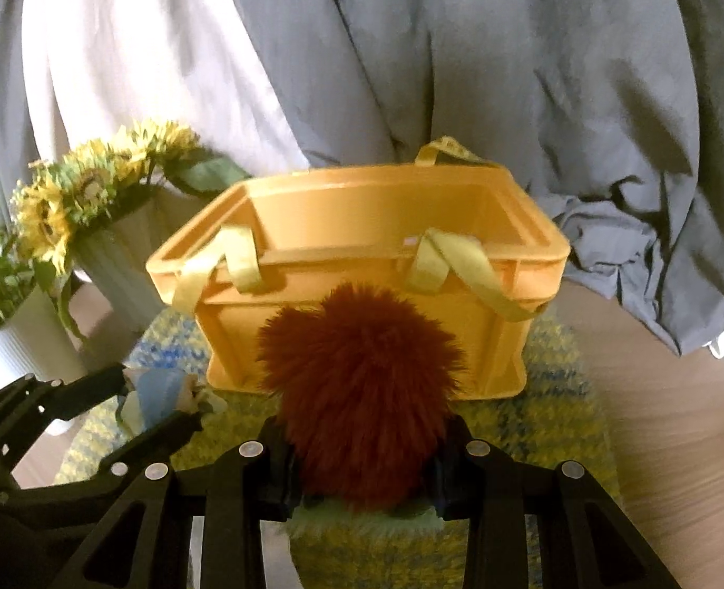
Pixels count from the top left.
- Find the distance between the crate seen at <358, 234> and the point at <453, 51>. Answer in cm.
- 22.9 cm
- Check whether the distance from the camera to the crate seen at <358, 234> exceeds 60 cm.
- Nope
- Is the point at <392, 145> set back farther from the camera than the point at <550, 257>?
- Yep
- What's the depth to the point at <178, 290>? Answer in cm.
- 19.7 cm
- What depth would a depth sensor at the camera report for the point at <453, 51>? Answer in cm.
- 25.3 cm
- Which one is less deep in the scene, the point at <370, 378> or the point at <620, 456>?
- The point at <370, 378>
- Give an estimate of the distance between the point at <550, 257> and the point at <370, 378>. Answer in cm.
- 14.0 cm
